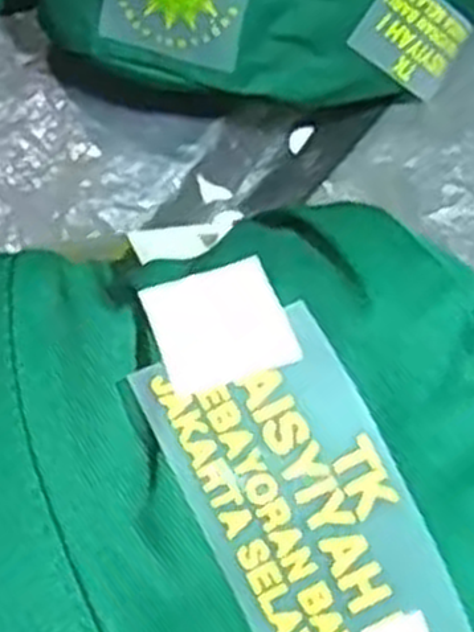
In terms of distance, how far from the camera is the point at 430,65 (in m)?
0.446

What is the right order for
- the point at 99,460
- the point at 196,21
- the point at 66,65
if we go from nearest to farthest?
the point at 99,460 < the point at 196,21 < the point at 66,65

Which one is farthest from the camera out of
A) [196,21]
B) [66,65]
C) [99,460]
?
[66,65]

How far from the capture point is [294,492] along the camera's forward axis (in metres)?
0.192

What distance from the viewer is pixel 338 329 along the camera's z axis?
0.654ft

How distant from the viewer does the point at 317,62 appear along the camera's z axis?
0.423 m

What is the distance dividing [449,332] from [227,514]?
0.178 ft

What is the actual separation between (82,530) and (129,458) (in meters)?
0.015

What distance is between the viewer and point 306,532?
191 mm

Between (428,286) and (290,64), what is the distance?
9.38 inches

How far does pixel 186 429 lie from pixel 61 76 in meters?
0.292

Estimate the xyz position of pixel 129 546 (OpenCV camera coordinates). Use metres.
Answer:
(-0.019, 0.041, 0.187)

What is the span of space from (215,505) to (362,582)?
0.096 feet

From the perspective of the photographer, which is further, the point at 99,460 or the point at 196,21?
the point at 196,21

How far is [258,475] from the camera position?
191mm

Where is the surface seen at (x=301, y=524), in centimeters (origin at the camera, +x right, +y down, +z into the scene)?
(1.1, 3.7, 19.1)

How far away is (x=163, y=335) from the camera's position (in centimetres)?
19.8

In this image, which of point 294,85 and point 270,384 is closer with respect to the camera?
point 270,384

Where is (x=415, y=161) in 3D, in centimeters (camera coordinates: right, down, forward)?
(7.5, -6.6, 45.5)

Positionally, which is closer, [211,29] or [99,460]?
[99,460]

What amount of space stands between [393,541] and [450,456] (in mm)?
21

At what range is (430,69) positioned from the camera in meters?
0.447

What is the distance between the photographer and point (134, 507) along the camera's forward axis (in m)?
0.189
